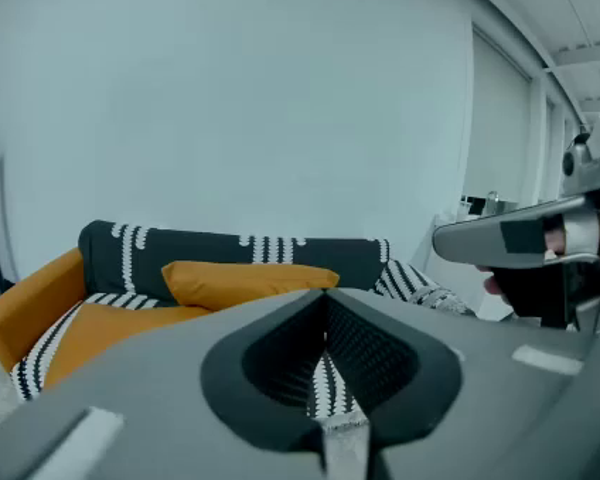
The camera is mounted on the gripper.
If I'm looking through this camera, how far away is the surface at <449, 276>? [inches]

46.9

the depth at the surface at <477, 126>? [inches]

52.5

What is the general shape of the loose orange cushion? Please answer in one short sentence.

The cushion is roughly rectangular with soft, rounded edges.

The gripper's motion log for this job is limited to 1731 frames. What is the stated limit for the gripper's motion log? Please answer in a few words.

1731 frames

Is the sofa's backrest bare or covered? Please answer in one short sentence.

The backrest is covered by a dark patterned throw.

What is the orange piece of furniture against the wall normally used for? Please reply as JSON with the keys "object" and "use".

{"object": "sofa", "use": "sitting or reclining"}

Compare the depth of the orange cushion near <249, 282> and the surface at <173, 252>. Which is farther?

surface at <173, 252>

Any idea how far the surface at <244, 183> is from the orange cushion near <249, 282>? [inches]

19.9

